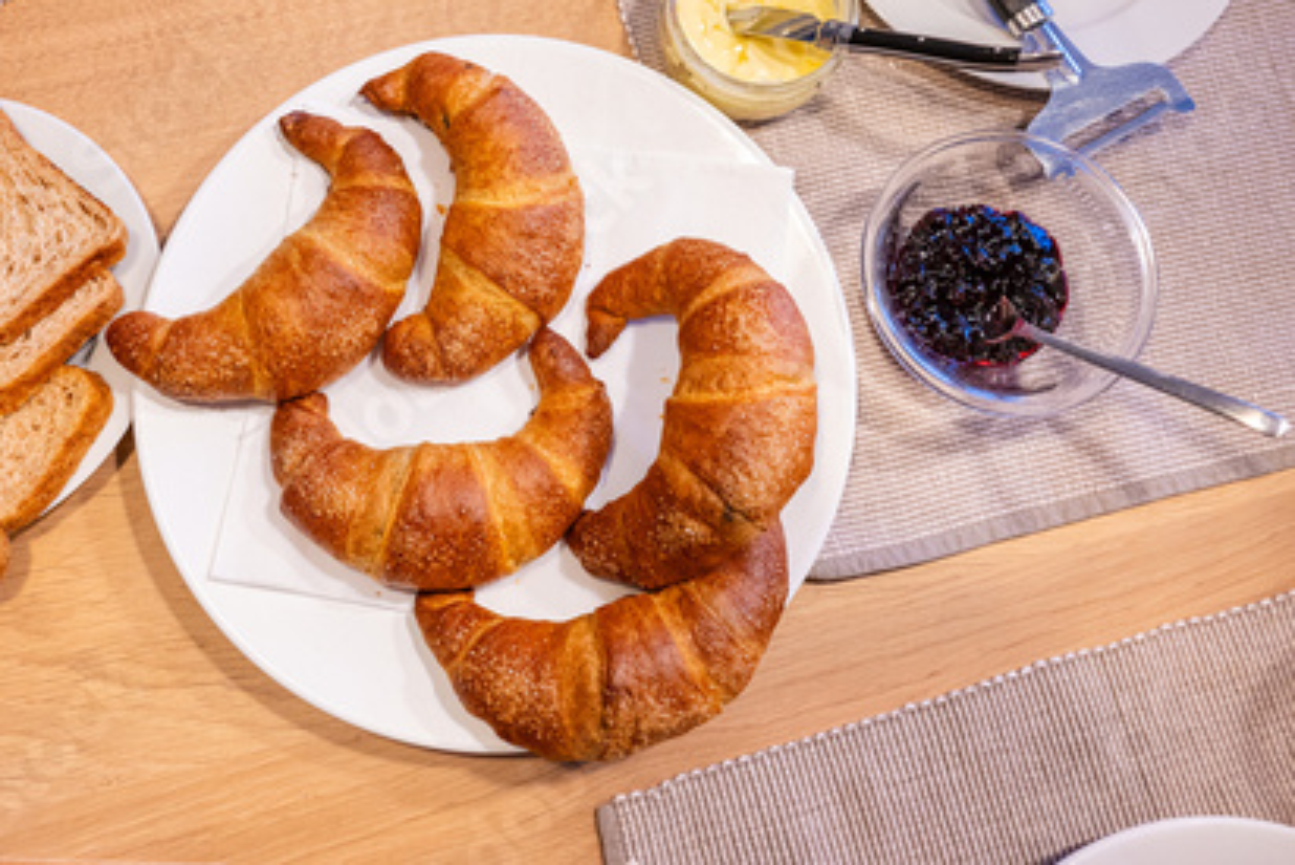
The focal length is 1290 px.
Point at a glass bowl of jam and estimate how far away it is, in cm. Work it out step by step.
Position in the image: (1007, 268)
Edges: (872, 215), (1151, 328)
Apparent span = √((1151 − 872)² + (328 − 215)²) = 301 px
Real span ≈ 12.2 cm
Depth = focal length × real span / apparent span = 1290 × 12.2 / 301 = 52.3 cm
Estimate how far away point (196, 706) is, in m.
0.51
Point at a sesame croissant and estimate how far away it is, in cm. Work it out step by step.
Position in the image: (614, 658)
Edges: (457, 690), (777, 621)
Apparent span = √((777 − 457)² + (690 − 621)²) = 327 px
Real span ≈ 11.6 cm
Depth = focal length × real span / apparent span = 1290 × 11.6 / 327 = 45.8 cm
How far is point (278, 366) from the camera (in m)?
0.48
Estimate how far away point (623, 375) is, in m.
0.51
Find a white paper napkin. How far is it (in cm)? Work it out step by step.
Position in the image: (507, 388)
Edges: (212, 577), (784, 168)
Apparent span = √((784 − 212)² + (577 − 168)²) = 703 px
Real span ≈ 27.6 cm
Depth = focal length × real span / apparent span = 1290 × 27.6 / 703 = 50.6 cm
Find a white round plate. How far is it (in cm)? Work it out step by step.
Position in the image: (485, 407)
Edges: (202, 602), (724, 117)
Apparent span = √((724 − 202)² + (602 − 117)²) = 713 px
Real span ≈ 27.8 cm
Depth = focal length × real span / apparent span = 1290 × 27.8 / 713 = 50.3 cm
